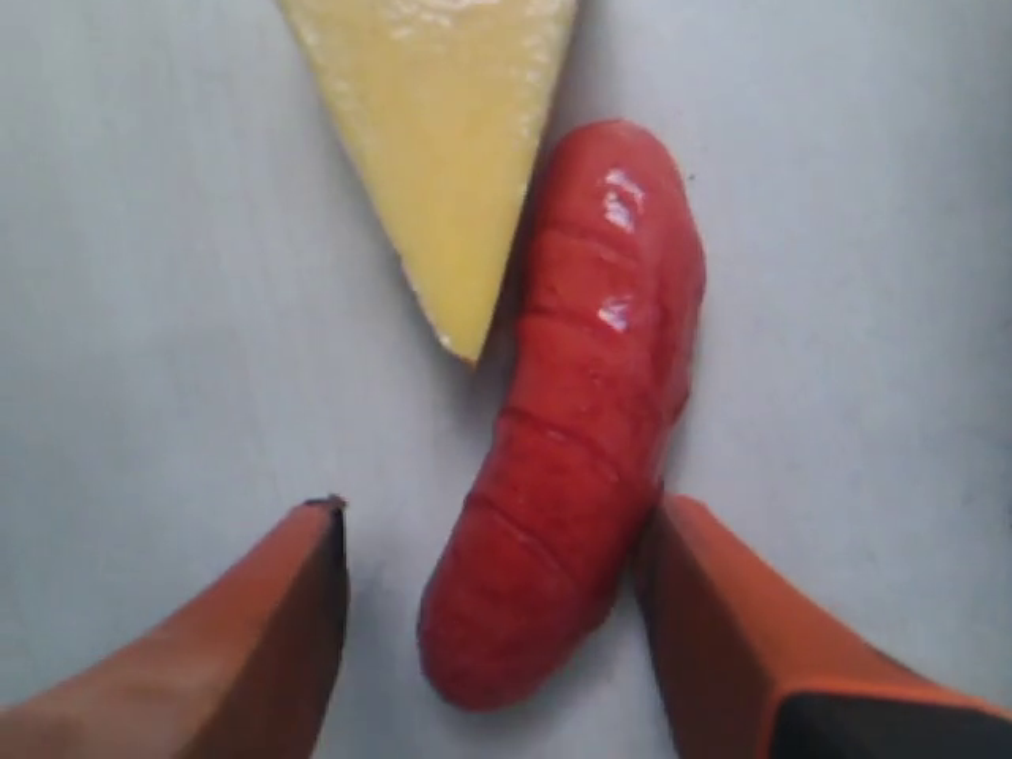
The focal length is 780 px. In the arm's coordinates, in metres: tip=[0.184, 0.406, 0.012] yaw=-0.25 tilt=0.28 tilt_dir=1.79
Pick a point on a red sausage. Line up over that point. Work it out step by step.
Red sausage: at (579, 426)
Where the gripper would land: (500, 554)
Offset right in the image ≈ 0.012 m
Offset up in the image ≈ 0.023 m
Image right, in the arm's axes = (cos(yaw), sin(yaw)) = (cos(-0.25), sin(-0.25)) = (0.969, -0.247)
Image up, in the arm's axes = (-sin(yaw), cos(yaw)) = (0.247, 0.969)
Move = offset right · image right + offset up · image up = 0.012 · (0.969, -0.247) + 0.023 · (0.247, 0.969) = (0.017, 0.019) m
Goal = tip + move = (0.184, 0.406) + (0.017, 0.019) = (0.201, 0.425) m
Length of the move = √(0.017² + 0.019²) = 0.025 m
Lined up before moving (within 0.02 m)? 0.025 ≥ 0.02, so no
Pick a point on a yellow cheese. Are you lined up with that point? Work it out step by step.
Yellow cheese: at (441, 128)
Where the gripper would land: (500, 554)
Offset right in the image ≈ -0.008 m
Offset up in the image ≈ 0.062 m
Image right, in the arm's axes = (cos(yaw), sin(yaw)) = (cos(-0.25), sin(-0.25)) = (0.969, -0.247)
Image up, in the arm's axes = (-sin(yaw), cos(yaw)) = (0.247, 0.969)
Move = offset right · image right + offset up · image up = -0.008 · (0.969, -0.247) + 0.062 · (0.247, 0.969) = (0.008, 0.062) m
Goal = tip + move = (0.184, 0.406) + (0.008, 0.062) = (0.192, 0.468) m
Length of the move = √(0.008² + 0.062²) = 0.063 m
Lined up (within 0.02 m)? 0.063 ≥ 0.02, so no
